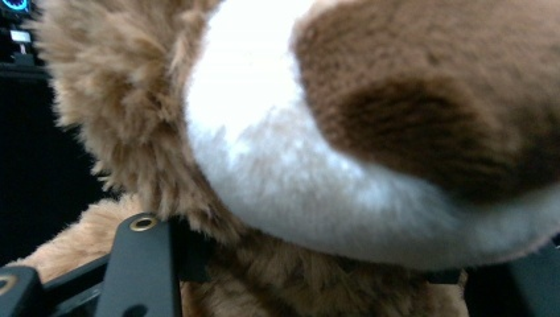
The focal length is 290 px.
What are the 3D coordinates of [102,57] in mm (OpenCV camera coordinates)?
(-42, -24, 68)

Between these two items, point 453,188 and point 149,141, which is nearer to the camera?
point 453,188

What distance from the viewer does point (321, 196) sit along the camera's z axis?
5.5 cm

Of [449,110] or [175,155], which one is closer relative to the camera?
[449,110]

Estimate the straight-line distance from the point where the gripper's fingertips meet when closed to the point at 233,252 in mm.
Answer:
44

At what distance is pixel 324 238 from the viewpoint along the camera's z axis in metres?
0.06

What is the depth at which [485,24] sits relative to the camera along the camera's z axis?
45mm

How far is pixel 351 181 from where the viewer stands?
0.174 feet

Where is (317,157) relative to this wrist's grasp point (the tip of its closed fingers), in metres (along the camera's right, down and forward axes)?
(-0.002, -0.007, -0.058)

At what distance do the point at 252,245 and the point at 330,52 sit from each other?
0.173 feet

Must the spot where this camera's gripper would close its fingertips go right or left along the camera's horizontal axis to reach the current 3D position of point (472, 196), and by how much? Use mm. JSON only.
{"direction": "right", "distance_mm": 25}

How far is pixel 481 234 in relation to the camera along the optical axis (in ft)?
0.17

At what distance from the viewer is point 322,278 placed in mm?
75

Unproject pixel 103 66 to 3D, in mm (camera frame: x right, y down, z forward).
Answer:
(-42, -22, 68)

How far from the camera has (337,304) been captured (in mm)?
76

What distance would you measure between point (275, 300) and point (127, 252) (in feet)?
0.13

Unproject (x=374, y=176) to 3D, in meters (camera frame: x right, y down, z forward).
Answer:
(0.017, 0.003, 0.053)

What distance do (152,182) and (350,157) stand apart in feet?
0.17

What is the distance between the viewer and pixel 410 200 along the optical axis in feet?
0.17

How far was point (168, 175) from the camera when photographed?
7.4cm

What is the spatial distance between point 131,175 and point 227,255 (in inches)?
1.34

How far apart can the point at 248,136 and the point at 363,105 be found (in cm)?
2.3

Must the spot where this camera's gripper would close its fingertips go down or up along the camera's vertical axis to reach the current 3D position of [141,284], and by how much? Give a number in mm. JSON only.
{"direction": "down", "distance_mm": 21}

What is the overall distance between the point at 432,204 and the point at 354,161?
0.051ft
